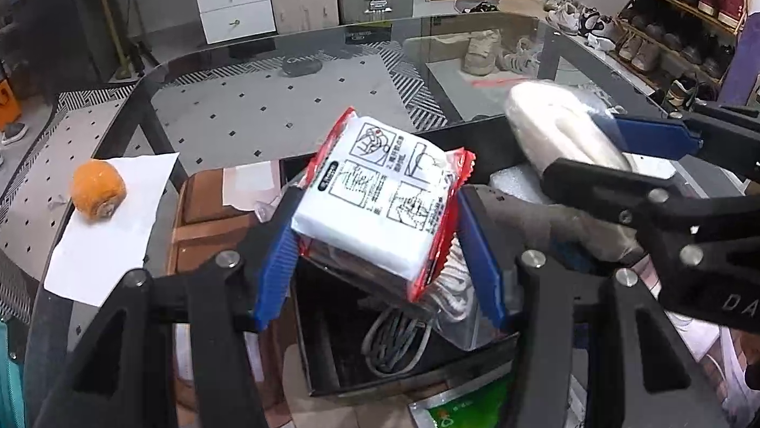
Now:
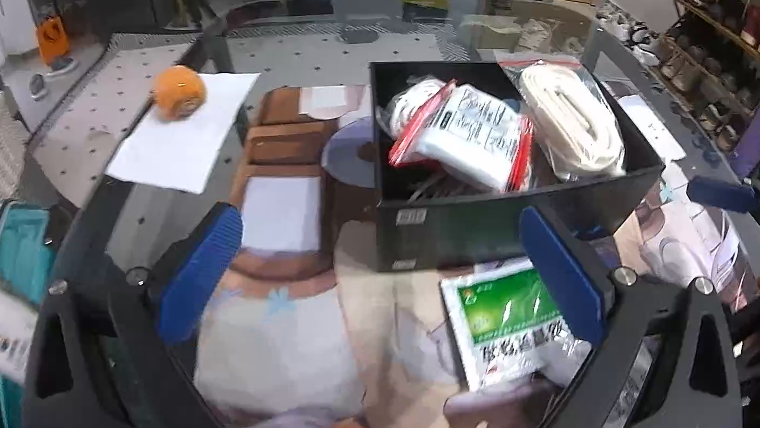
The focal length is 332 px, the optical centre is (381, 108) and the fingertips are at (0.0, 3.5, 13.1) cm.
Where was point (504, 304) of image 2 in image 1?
[490, 422]
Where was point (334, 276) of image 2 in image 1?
[287, 411]
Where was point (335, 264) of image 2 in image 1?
[286, 397]
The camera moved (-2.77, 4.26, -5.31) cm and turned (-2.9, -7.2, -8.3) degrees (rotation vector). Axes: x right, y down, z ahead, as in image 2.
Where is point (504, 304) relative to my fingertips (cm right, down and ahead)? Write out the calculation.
In image 1: (490, 422)
Lens distortion: too large to triangulate
Estimated depth ≈ 15.8 cm
Right of the camera ≈ 7.1 cm
Down from the camera ≈ 11.3 cm
Offset = (right, down, depth) - fingertips = (7.1, 11.3, 15.8) - (0.0, 3.5, 13.1) = (7.1, 7.8, 2.7) cm
Would closing now pinch that exact spot? no
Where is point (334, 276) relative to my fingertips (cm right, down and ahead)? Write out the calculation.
In image 1: (287, 411)
Lens distortion: too large to triangulate
Estimated depth ≈ 18.0 cm
Right of the camera ≈ -2.8 cm
Down from the camera ≈ 10.1 cm
Offset = (right, down, depth) - fingertips = (-2.8, 10.1, 18.0) - (0.0, 3.5, 13.1) = (-2.8, 6.6, 4.9) cm
Would closing now pinch that exact spot? no
